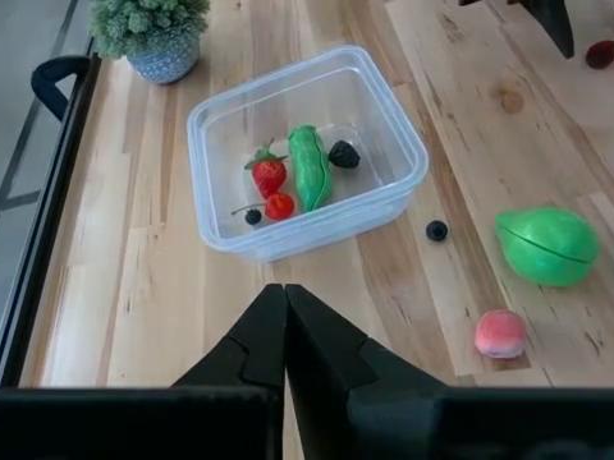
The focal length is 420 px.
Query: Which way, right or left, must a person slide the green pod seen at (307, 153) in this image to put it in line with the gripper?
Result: left
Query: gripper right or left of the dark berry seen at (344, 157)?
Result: left
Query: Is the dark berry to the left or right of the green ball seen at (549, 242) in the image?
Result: left
